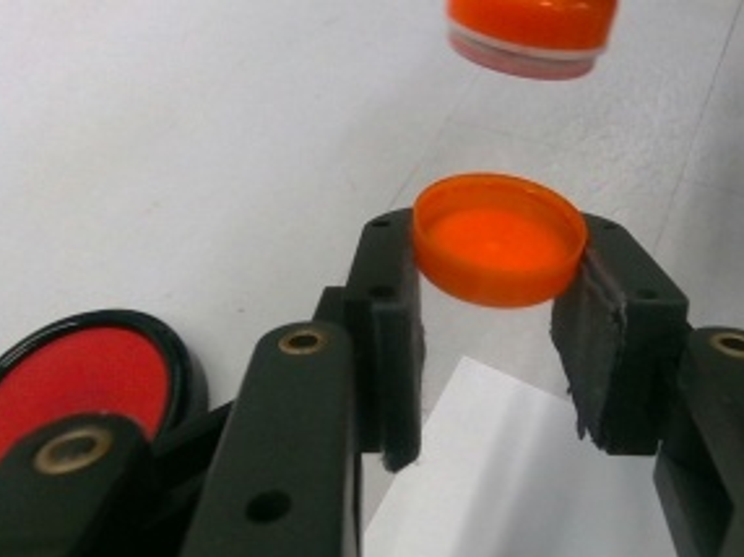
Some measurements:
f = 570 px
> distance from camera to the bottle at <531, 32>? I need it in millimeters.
Its depth is about 82 millimeters.
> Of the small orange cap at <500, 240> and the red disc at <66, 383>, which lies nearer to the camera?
The closer one is the small orange cap.
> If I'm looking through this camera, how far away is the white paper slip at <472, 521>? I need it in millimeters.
Approximately 143 millimeters.
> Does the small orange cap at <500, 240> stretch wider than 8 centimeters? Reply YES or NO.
NO
